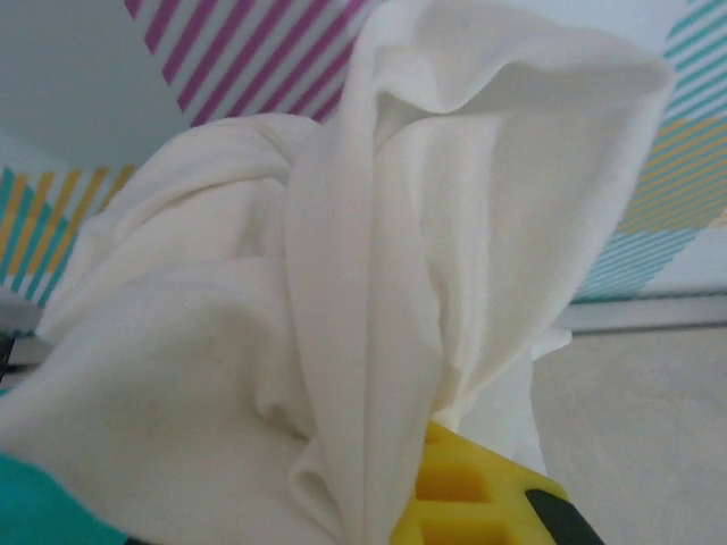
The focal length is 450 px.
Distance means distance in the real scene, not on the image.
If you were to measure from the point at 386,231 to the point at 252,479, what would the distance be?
4.5 cm

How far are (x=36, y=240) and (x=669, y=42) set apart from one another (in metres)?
0.303

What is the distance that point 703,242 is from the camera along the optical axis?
10.62 inches

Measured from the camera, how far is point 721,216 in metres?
0.245

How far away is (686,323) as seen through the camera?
31.5 centimetres

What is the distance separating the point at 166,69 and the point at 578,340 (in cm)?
29.5

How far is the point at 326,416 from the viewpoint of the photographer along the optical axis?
0.216 ft

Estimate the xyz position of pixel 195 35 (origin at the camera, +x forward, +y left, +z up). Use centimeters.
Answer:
(14.2, 5.2, 7.7)

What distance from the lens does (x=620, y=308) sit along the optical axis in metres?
0.330

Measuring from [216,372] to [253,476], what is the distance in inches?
0.69

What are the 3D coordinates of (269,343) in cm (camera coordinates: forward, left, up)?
(7.3, 1.4, -1.1)

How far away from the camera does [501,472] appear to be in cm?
6.7

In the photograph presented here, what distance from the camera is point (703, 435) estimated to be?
27.6 centimetres

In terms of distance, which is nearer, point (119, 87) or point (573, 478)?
point (119, 87)

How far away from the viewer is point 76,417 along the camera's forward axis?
6.6 cm

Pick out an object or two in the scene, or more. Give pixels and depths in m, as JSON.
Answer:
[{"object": "white t-shirt", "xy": [375, 283], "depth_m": 0.072}]

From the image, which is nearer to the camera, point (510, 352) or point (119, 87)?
point (510, 352)

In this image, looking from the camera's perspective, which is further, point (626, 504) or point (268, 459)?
point (626, 504)
